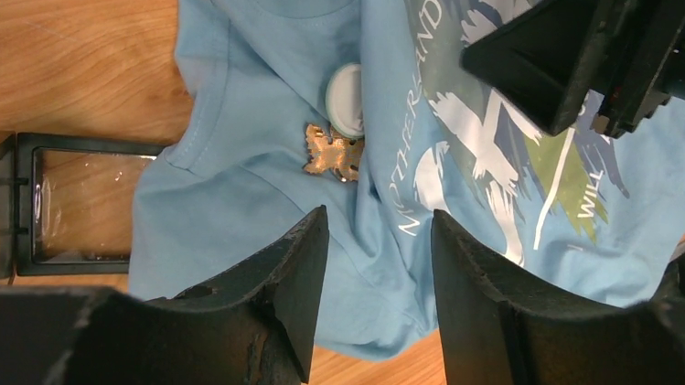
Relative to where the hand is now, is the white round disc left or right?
Left.

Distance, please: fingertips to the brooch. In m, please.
Roughly 0.095 m.

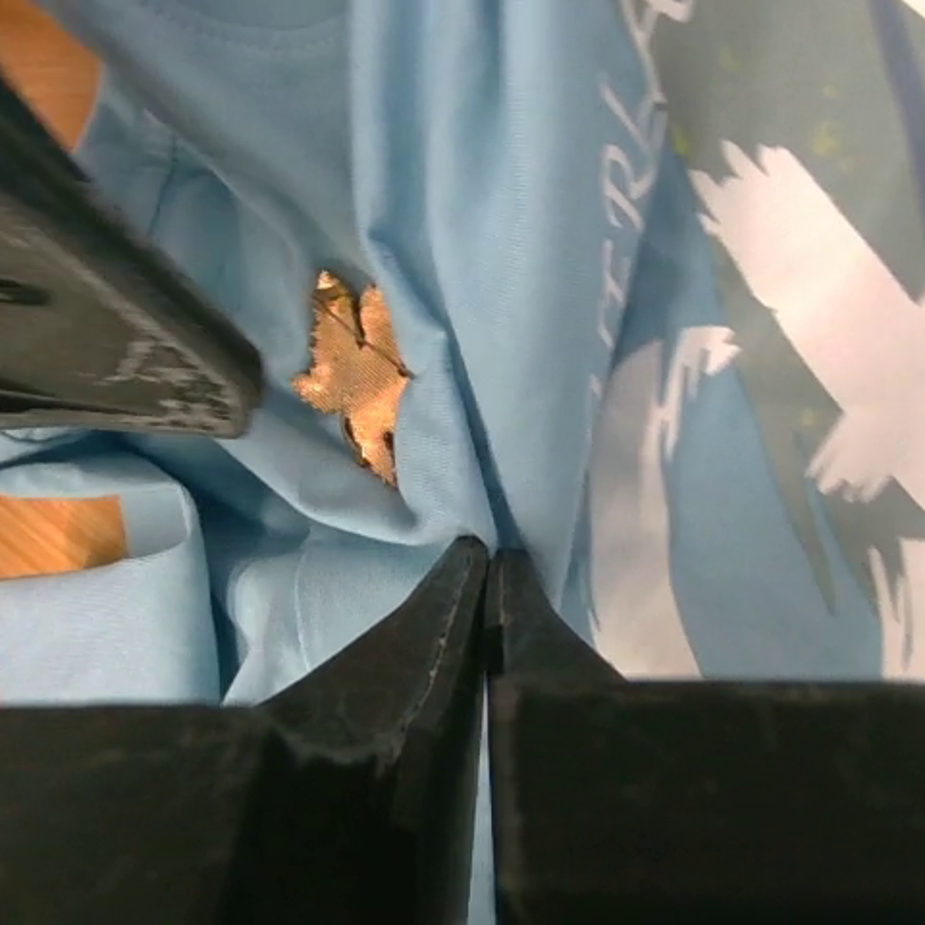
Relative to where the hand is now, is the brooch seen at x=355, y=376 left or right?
Left.

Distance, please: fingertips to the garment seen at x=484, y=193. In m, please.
Roughly 0.063 m.

